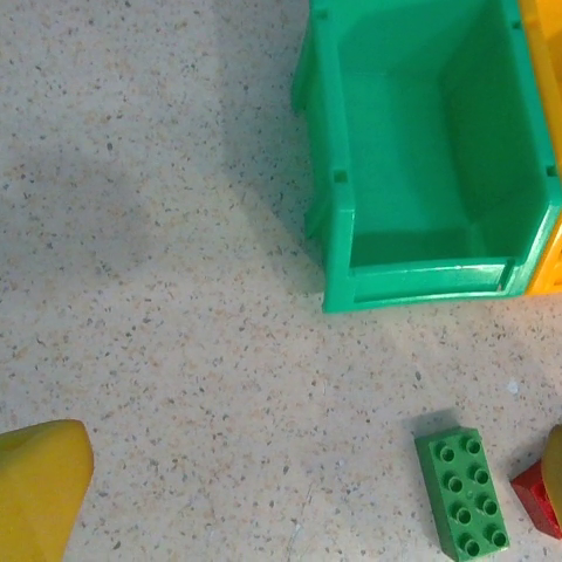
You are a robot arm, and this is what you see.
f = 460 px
In a left-right flipped copy of this image, is the gripper to the left or right of the green lego at pixel <471, 529>?
A) left
B) right

B)

With pixel x growing to the right, is the red lego at pixel <528, 486>'s x-coordinate smaller or larger than the gripper's in the camera image?
A) smaller
B) larger

B)

If this photo were flipped vertically, which side would the green lego at pixel <471, 529> be on, left or right?
A) right
B) left

A)

